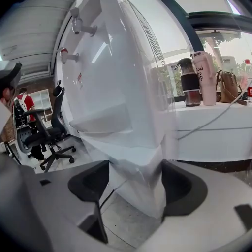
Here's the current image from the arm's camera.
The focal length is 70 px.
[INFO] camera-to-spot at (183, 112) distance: 26.0 cm
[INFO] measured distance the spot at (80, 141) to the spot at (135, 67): 185.5 cm
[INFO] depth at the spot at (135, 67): 7.5 cm
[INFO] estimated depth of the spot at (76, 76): 17.6 cm
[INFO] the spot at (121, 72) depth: 7.7 cm
